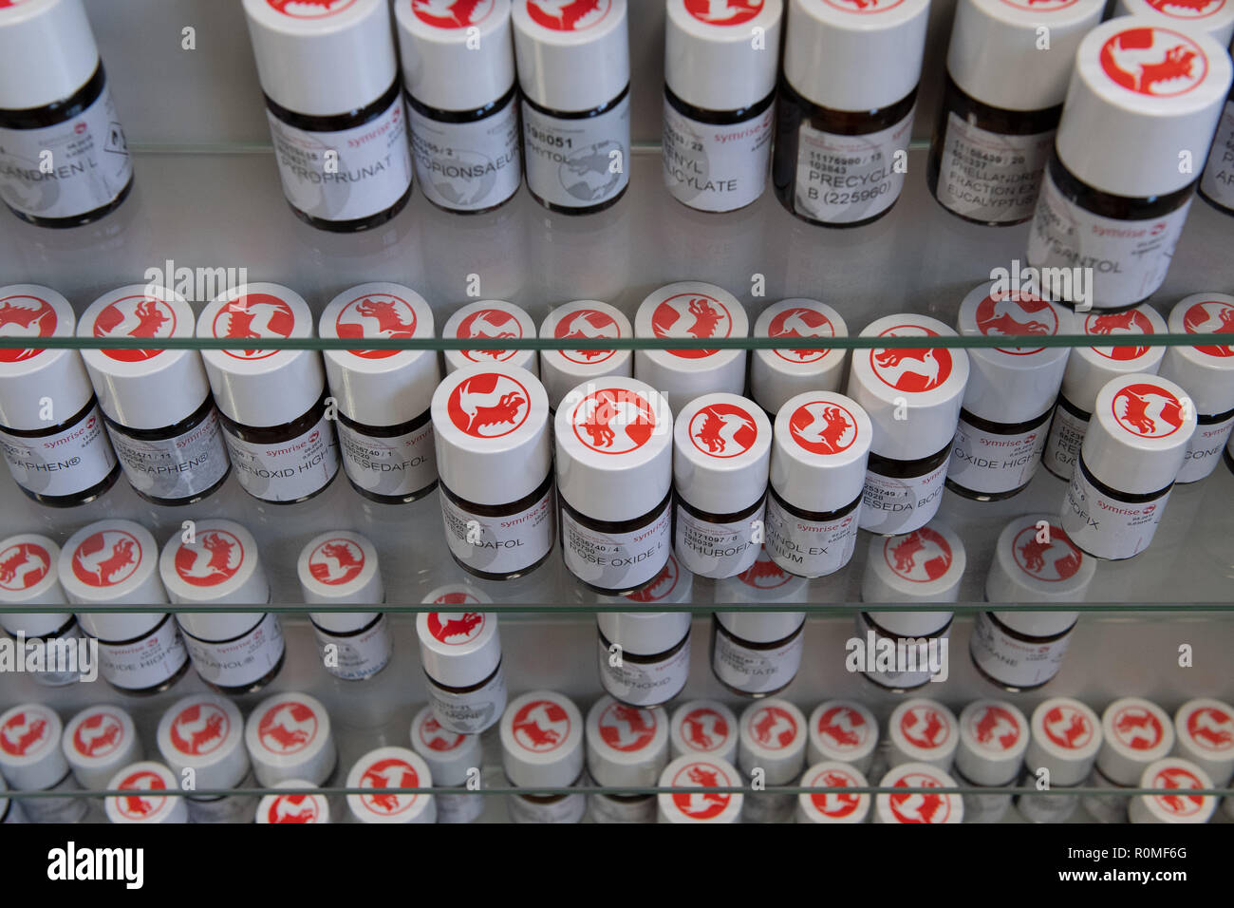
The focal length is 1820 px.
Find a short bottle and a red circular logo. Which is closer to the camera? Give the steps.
Short bottle: pixel (615, 482), depth: about 51.1 cm
Red circular logo: pixel (1154, 61), depth: about 44.8 cm
Compare the depths: 44.8 < 51.1
Closer to the camera: red circular logo
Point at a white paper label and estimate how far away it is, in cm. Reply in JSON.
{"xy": [1105, 246], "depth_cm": 46.9}
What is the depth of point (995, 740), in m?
0.676
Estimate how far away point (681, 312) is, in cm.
54.1
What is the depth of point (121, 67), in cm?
50.8
